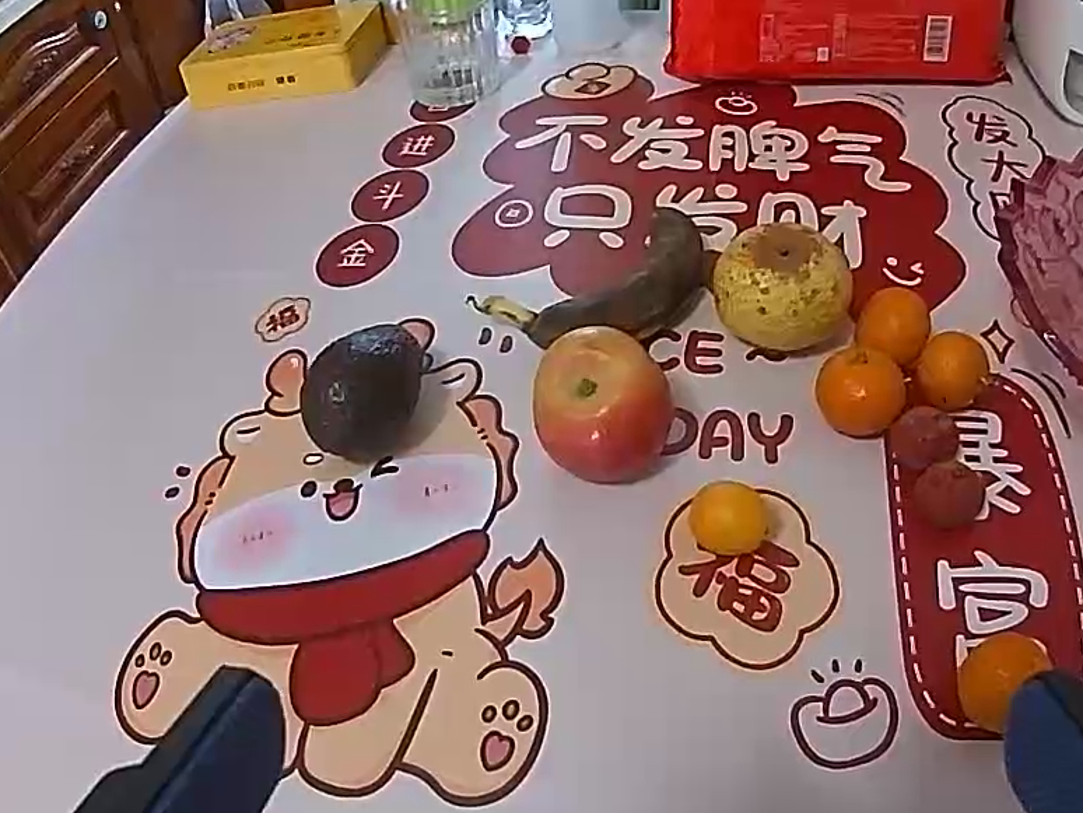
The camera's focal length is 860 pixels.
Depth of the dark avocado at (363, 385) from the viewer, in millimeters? 397 mm
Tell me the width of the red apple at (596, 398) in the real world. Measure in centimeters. 6.3 cm
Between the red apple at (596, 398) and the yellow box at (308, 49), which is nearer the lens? the red apple
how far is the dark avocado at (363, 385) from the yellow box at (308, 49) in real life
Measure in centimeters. 44.5 cm
